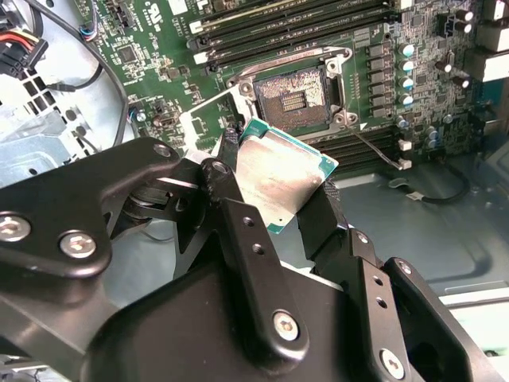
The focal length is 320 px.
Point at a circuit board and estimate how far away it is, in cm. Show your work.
Pixel: (177, 52)
Endpoints: (124, 85), (481, 85)
Apparent size = 481 − 124 = 357 px
True size ≈ 29.6 cm
Depth = focal length × true size ÷ apparent size = 320 × 29.6 ÷ 357 = 26.5 cm
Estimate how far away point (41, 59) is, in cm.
26.5
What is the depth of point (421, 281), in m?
0.107
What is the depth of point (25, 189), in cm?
7.1
